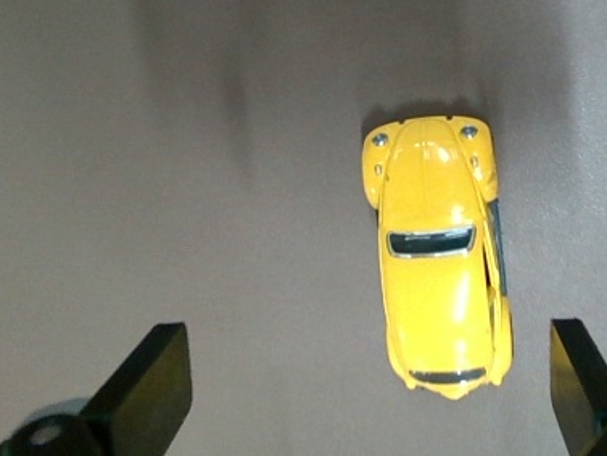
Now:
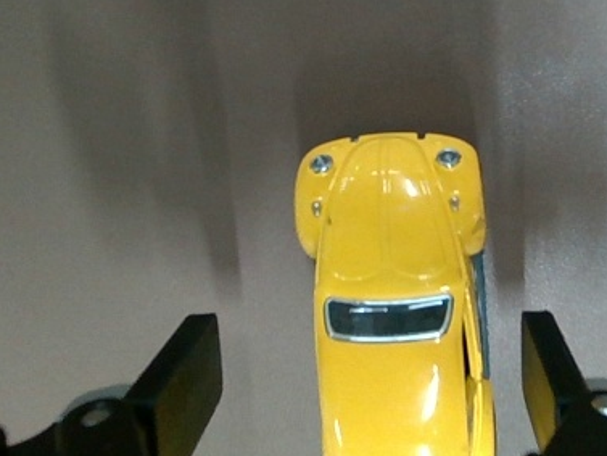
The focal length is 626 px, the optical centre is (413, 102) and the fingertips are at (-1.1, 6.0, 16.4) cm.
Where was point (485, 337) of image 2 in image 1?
[502, 263]
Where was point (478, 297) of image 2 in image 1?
[496, 234]
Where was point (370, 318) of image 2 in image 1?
[418, 243]
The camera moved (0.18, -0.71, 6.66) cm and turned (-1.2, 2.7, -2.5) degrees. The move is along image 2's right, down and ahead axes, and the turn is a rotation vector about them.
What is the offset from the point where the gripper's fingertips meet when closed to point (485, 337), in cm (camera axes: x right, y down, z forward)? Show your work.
Same point in image 1: (502, 263)
Lens distortion: small
Corrected for the turn = (502, 263) rotated by (1.2, -2.7, 2.5) degrees = (465, 251)
Parallax in y = 251 - 337 = -86 px
Pixels from centre = 251 - 102 = 149 px
Depth = (focal length * move down - pixels from centre * move ahead) / parallax = (626 * (-0.71) - 149 * 6.66) / (-86) = (-444.46 - 992.34) / (-86) = -1436.8 / (-86) = 16.7 cm
Right of the camera = (x - centre x) * depth / focal length = (485 - 413) * 16.7 / 626 = 1.9 cm
Down from the camera = (y - centre y) * depth / focal length = (337 - 102) * 16.7 / 626 = 6.3 cm
From the fingertips = (right, down, depth) - fingertips = (1.9, 6.3, 16.7) - (-1.1, 6.0, 16.4) = (3.0, 0.3, 0.3) cm
If I closed now, would that point be between the fingertips? maybe
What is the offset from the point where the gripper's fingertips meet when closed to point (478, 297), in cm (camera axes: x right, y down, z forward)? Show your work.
Same point in image 1: (496, 234)
Lens distortion: small
Corrected for the turn = (496, 234) rotated by (1.2, -2.7, 2.5) degrees = (460, 223)
Parallax in y = 223 - 297 = -74 px
Pixels from centre = 223 - 102 = 121 px
Depth = (focal length * move down - pixels from centre * move ahead) / parallax = (626 * (-0.71) - 121 * 6.66) / (-74) = (-444.46 - 805.86) / (-74) = -1250.32 / (-74) = 16.9 cm
Right of the camera = (x - centre x) * depth / focal length = (478 - 413) * 16.9 / 626 = 1.8 cm
Down from the camera = (y - centre y) * depth / focal length = (297 - 102) * 16.9 / 626 = 5.3 cm
From the fingertips = (right, down, depth) - fingertips = (1.8, 5.3, 16.9) - (-1.1, 6.0, 16.4) = (2.9, -0.7, 0.5) cm
If I closed now, would that point be between the fingertips? maybe
